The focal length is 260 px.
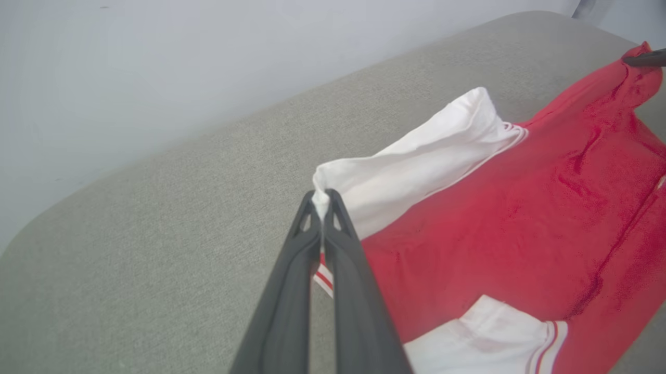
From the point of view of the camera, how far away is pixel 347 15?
514mm

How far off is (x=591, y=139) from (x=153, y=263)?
51.0 centimetres

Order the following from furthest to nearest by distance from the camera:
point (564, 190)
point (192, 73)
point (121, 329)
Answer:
point (192, 73) > point (564, 190) > point (121, 329)

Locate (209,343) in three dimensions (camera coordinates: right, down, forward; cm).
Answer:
(-10.7, 14.4, 21.7)

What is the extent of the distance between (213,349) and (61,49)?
472mm

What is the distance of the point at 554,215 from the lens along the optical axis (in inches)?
9.79

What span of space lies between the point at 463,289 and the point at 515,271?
0.051 metres

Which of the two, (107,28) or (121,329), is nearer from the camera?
(121,329)

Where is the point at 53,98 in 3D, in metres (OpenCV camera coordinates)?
(-0.451, -0.129, 0.386)

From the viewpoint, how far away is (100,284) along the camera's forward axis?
0.260 meters

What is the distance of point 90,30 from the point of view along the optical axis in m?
0.353

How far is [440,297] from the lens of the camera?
0.217m

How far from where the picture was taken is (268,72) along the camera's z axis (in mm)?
520

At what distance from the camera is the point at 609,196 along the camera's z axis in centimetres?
24.9

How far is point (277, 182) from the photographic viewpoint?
0.311 metres

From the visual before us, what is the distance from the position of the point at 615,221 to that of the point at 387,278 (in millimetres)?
231

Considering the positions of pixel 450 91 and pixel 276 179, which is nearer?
pixel 276 179

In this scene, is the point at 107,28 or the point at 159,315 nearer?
the point at 159,315

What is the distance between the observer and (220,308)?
0.762ft

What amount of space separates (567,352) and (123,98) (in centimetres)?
66.0

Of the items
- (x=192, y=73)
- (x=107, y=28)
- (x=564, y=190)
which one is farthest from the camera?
(x=192, y=73)

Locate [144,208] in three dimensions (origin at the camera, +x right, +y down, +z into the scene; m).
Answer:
(-0.239, 0.038, 0.318)

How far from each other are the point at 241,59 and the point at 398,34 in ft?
1.206
